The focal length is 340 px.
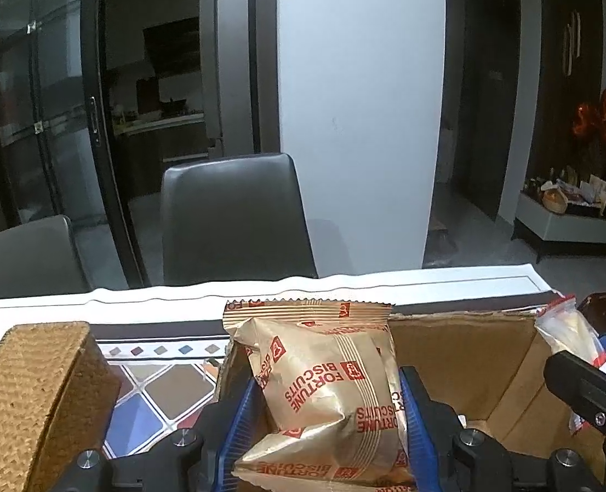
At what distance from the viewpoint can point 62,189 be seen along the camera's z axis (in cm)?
129.7

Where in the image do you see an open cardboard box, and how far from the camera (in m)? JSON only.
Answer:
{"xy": [463, 353], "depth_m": 0.224}

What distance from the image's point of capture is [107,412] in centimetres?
30.1

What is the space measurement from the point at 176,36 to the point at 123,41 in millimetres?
563

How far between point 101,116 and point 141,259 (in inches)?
28.22

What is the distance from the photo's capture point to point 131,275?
59.46 inches

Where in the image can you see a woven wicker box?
[30,420]

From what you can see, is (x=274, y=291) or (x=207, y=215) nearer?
(x=274, y=291)

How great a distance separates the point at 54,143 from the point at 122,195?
448mm

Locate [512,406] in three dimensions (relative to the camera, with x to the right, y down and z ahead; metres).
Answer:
(0.185, 0.138, 0.232)

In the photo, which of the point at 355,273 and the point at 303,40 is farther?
the point at 355,273

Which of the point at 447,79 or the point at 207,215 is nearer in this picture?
the point at 207,215

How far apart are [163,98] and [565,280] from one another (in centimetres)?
386.1

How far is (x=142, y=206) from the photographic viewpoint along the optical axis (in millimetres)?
3041

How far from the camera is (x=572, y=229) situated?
1.750 metres

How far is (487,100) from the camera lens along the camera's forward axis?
247.8 centimetres

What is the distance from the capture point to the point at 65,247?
1.983 ft

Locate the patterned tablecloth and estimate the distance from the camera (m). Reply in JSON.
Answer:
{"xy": [155, 403], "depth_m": 0.327}

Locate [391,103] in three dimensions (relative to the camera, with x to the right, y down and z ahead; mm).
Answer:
(308, -524, 1119)

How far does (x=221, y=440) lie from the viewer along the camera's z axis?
7.3 cm
